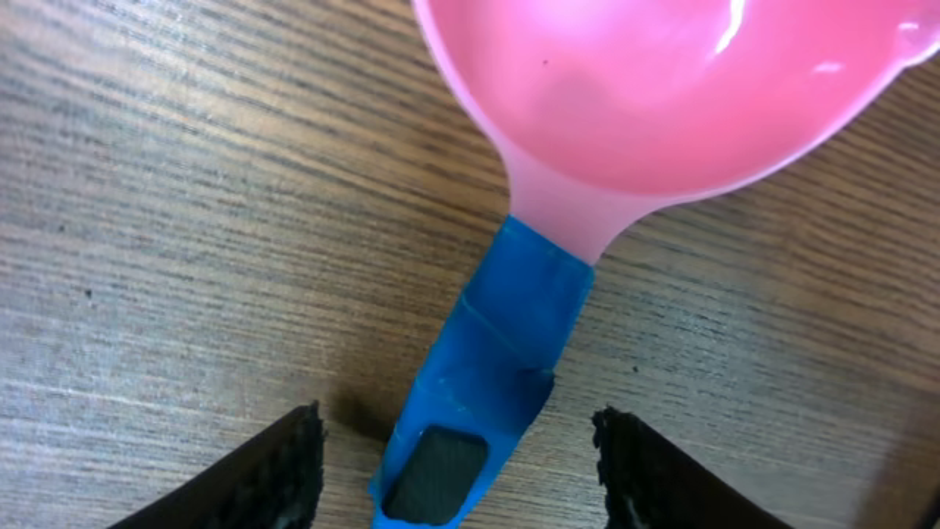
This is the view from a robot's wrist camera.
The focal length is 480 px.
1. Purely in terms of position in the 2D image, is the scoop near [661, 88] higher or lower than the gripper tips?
higher
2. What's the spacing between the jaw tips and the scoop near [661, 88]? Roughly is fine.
about 8 cm
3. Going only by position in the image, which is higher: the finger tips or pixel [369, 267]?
pixel [369, 267]
